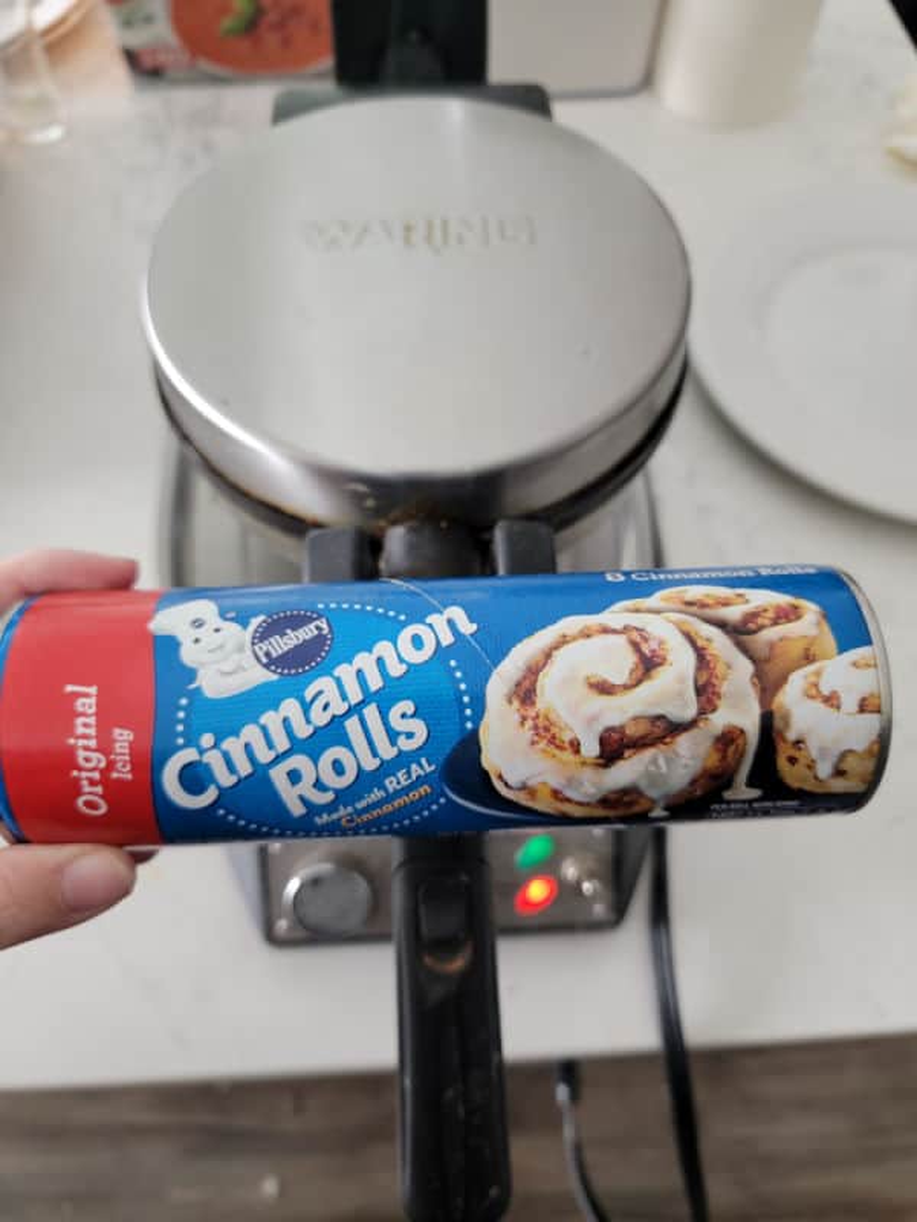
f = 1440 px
The spot at <676, 724> has a depth from the camera of 0.356 metres.
Relative to the camera, the blue product label at <511, 700> sits at a depth of 0.358 metres.
Measured from the camera, the farther of the spot at <197, 637> and the spot at <194, 347> is the spot at <194, 347>.
A string stretched from the pillsbury logo at <292, 642> to the blue product label at <511, 700> would measure 0.057 metres.
The estimated depth of the pillsbury logo at <292, 642> from the camera is 0.364 metres.
